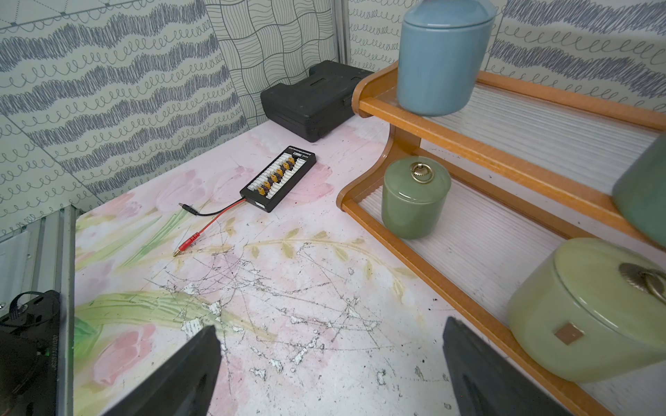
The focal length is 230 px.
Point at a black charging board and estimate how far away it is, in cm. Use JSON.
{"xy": [279, 177], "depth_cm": 42.2}
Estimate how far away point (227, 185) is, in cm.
45.1
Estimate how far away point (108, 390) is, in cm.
25.3
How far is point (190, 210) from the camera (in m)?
0.411
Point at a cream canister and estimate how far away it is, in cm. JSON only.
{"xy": [590, 310], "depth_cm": 15.8}
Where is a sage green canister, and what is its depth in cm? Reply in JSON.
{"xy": [414, 198], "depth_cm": 25.5}
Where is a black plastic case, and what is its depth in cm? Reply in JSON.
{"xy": [313, 96], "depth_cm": 50.5}
